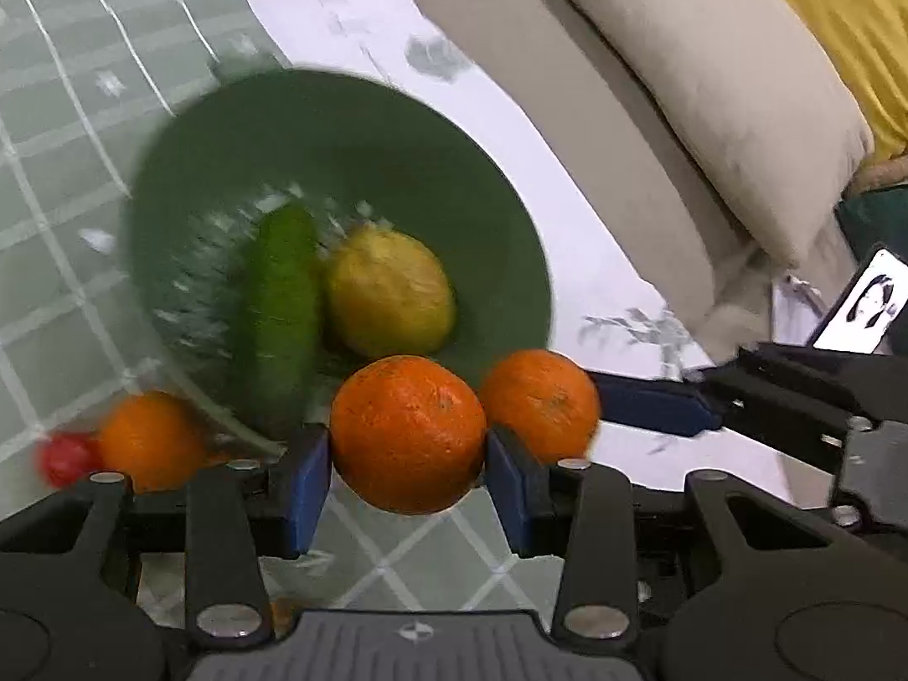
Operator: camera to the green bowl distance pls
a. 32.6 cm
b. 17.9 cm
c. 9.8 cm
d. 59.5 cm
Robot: a
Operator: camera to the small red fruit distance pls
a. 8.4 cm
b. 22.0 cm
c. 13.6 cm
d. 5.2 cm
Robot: b
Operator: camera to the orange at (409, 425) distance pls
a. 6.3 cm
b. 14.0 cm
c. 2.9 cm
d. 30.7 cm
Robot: b
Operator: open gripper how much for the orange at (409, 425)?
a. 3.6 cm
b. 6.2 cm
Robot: a
